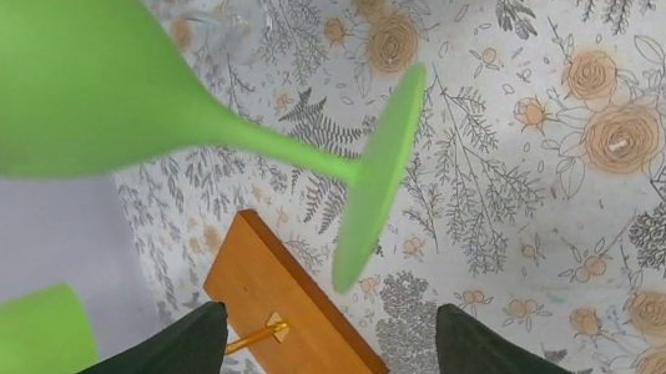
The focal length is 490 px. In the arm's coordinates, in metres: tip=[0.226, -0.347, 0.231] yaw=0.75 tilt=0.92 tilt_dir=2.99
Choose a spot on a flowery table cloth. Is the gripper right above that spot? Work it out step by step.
Flowery table cloth: at (566, 203)
Where the gripper would land: (544, 227)
Gap right in the picture ≈ 0.013 m
Gap up in the picture ≈ 0.017 m
Picture right, in the arm's axes = (cos(yaw), sin(yaw)) = (cos(0.75), sin(0.75)) = (0.732, 0.682)
Picture up, in the arm's axes = (-sin(yaw), cos(yaw)) = (-0.682, 0.732)
Move = gap right × picture right + gap up × picture up = 0.013 × (0.732, 0.682) + 0.017 × (-0.682, 0.732) = (-0.002, 0.021) m
New position = tip + move = (0.226, -0.347) + (-0.002, 0.021) = (0.224, -0.326) m
Distance to move = √((-0.002)² + 0.021²) = 0.021 m
Lined up (within 0.02 m)? 0.021 ≥ 0.02, so no
